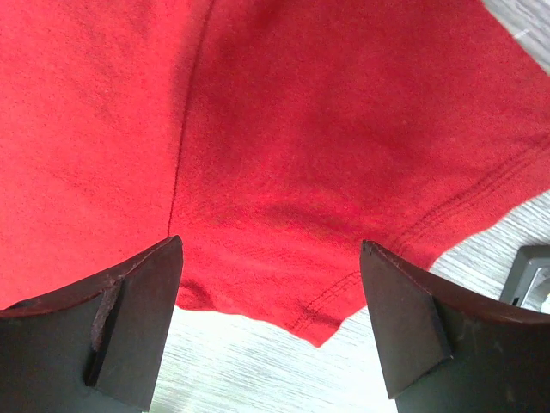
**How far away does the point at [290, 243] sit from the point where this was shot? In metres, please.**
Looks like 0.178 metres.

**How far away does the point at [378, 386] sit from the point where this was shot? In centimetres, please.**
Somewhere near 25.7 centimetres.

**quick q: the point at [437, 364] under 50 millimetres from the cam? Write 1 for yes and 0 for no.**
0

